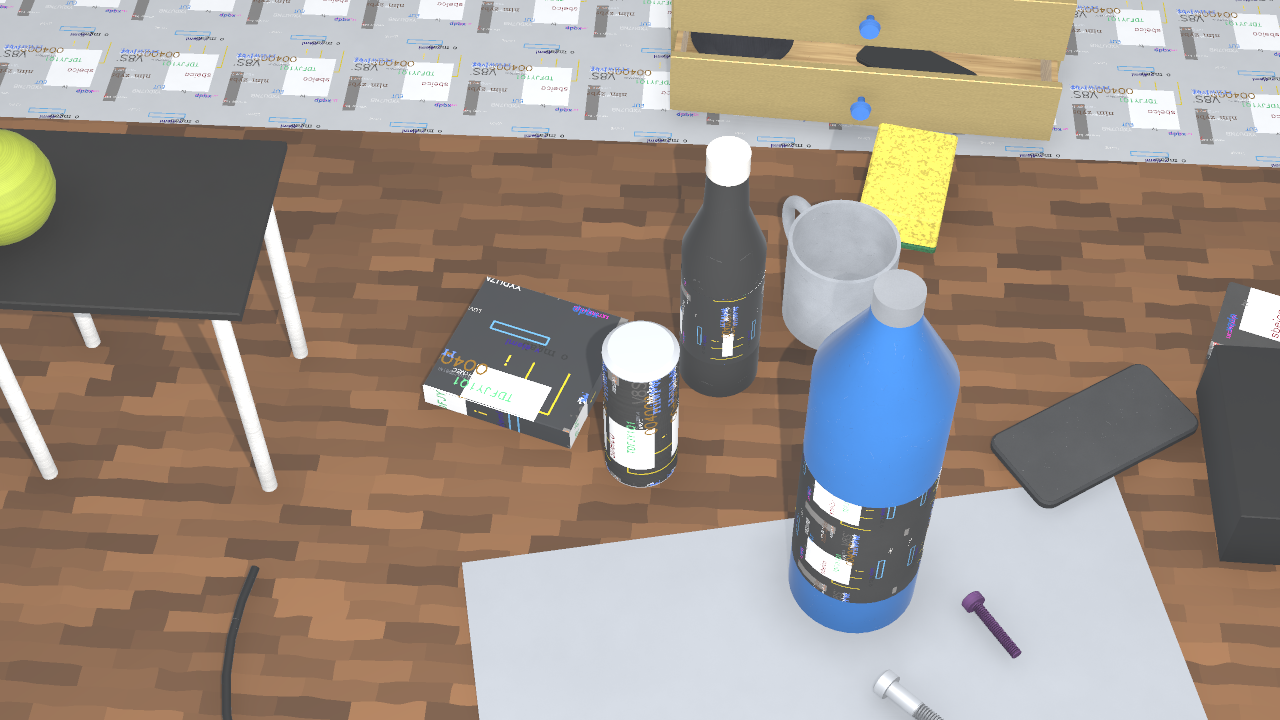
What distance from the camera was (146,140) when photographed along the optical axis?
1.221 m

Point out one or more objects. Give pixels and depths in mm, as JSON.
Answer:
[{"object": "bolt", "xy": [989, 621], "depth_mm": 1220}, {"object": "bottle", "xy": [722, 278], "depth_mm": 1246}]

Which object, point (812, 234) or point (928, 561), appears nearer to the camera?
point (928, 561)

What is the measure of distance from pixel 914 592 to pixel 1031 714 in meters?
0.116

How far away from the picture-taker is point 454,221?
1.466 meters

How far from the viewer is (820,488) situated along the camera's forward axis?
1.118m

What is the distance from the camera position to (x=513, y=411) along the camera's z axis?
1.320 metres

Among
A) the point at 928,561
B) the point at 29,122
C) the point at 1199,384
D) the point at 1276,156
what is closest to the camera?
the point at 928,561

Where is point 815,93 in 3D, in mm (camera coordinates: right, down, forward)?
(232, -353, 2377)

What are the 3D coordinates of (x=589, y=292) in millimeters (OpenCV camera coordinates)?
(-40, -53, 1419)

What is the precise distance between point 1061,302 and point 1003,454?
16.7 centimetres

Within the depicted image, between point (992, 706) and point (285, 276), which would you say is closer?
point (992, 706)

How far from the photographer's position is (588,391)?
133.2 cm

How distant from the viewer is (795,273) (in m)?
1.340

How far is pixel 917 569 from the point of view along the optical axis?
3.957 feet

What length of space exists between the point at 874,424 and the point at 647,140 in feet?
4.637

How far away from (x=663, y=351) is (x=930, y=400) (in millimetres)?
230

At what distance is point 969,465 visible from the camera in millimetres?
1315
